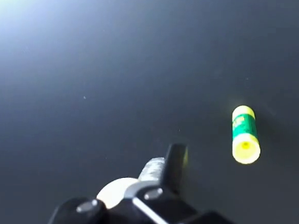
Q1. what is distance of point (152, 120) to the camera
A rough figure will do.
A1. It's about 54cm away.

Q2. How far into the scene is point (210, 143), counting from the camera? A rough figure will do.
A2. Looks like 53cm.

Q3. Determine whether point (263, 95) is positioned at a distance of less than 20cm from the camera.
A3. No

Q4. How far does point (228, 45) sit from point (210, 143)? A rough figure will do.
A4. approx 14cm

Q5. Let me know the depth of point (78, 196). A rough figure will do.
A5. Roughly 61cm from the viewpoint.

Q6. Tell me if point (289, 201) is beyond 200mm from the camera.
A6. Yes

